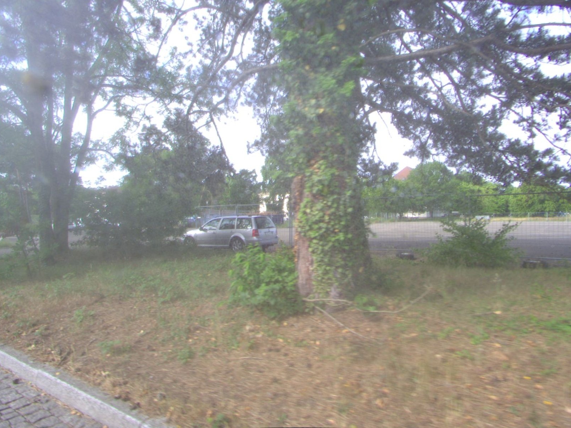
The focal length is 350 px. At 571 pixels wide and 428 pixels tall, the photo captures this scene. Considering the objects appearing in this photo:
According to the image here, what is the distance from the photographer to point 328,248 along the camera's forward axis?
12.8 ft

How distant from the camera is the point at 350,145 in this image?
3977 millimetres

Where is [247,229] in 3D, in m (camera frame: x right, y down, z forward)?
(-1.42, 0.56, 13.14)

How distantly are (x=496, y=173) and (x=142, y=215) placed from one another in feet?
35.6

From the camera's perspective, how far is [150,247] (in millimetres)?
11808

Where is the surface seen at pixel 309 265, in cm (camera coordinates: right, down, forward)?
(28, 57, 402)

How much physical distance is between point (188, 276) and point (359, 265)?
3.45m

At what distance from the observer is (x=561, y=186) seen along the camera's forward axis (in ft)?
27.0

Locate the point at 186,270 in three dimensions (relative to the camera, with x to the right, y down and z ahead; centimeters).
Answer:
(-206, 113, 736)

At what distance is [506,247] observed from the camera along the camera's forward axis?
857 centimetres

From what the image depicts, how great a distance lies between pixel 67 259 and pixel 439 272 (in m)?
10.2

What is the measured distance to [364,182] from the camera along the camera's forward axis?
13.9 feet

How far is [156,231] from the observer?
11.2m

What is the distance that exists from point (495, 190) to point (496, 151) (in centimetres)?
233

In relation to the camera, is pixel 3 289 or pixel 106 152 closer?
pixel 3 289

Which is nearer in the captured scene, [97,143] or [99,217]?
[99,217]

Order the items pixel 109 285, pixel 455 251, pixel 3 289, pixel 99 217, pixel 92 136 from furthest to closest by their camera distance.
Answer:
pixel 92 136 > pixel 99 217 > pixel 455 251 > pixel 3 289 > pixel 109 285

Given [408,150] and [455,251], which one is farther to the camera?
[408,150]

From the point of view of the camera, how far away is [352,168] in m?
4.17

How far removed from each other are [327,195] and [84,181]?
8.70 metres

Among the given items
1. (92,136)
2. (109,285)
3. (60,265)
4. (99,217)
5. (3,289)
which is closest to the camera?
(109,285)

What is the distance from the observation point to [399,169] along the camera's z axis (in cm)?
1355

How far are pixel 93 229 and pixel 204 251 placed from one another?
11.2 feet
